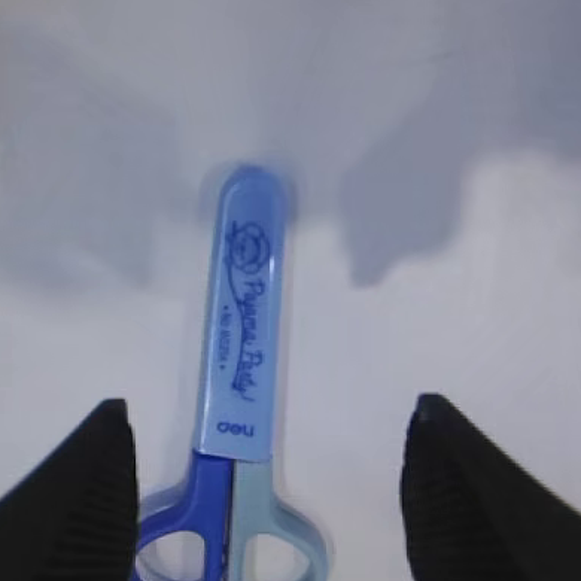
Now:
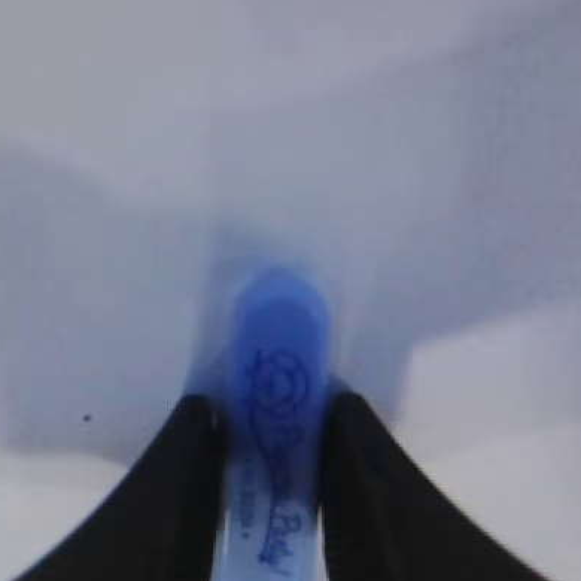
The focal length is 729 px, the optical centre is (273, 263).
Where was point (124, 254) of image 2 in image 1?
[174, 173]
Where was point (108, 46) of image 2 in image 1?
[168, 32]
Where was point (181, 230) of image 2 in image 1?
[212, 158]
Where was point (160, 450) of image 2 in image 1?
on the gripper
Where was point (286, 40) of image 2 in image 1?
[283, 30]
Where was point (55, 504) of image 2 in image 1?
[121, 356]
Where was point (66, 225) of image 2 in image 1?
[137, 152]
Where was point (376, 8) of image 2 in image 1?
[341, 9]
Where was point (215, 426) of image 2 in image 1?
on the gripper
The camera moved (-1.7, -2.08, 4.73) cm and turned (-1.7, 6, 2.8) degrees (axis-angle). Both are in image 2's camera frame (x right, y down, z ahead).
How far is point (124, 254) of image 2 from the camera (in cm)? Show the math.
Same point in image 1: (174, 173)
Lens distortion: small
Corrected for the turn = (174, 173) rotated by (1.7, -6, -2.8) degrees = (89, 156)
Shift in y = 156 - 254 = -98 px
Pixels from centre = 156 - 263 = -107 px
Depth = (focal length * move down - pixels from centre * move ahead) / shift = (729 * (-2.08) - (-107) * 4.73) / (-98) = (-1516.32 - (-506.11)) / (-98) = -1010.21 / (-98) = 10.3 cm
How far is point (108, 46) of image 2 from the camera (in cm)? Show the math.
Same point in image 1: (168, 32)
Lens distortion: small
Corrected for the turn = (168, 32) rotated by (1.7, -6, -2.8) degrees = (75, 10)
Shift in y = 10 - 46 = -36 px
Pixels from centre = 10 - 263 = -253 px
Depth = (focal length * move down - pixels from centre * move ahead) / shift = (729 * (-2.08) - (-253) * 4.73) / (-36) = (-1516.32 - (-1196.69)) / (-36) = -319.63 / (-36) = 8.9 cm
